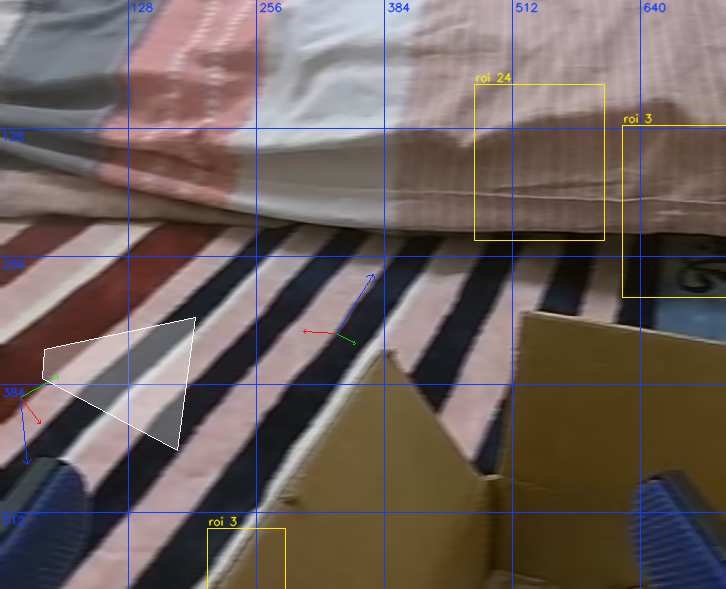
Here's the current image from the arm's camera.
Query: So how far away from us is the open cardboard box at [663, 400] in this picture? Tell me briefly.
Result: It's 214 millimeters away.
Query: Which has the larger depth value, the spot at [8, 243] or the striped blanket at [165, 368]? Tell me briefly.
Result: It's the spot at [8, 243].
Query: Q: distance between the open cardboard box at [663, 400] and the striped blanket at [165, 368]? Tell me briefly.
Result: Roughly 360 millimeters.
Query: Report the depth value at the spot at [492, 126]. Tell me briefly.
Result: About 500 millimeters from the camera.
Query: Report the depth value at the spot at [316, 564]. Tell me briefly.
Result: Estimated at 175 millimeters.
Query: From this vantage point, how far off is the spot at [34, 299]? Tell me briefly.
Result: 543 millimeters from the camera.
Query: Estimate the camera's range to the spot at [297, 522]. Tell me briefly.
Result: Roughly 174 millimeters from the viewpoint.
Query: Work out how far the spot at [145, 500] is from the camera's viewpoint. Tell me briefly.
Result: About 367 millimeters.
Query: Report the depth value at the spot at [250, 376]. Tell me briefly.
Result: Approximately 460 millimeters.
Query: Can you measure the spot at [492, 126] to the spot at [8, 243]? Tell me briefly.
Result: Around 508 millimeters.
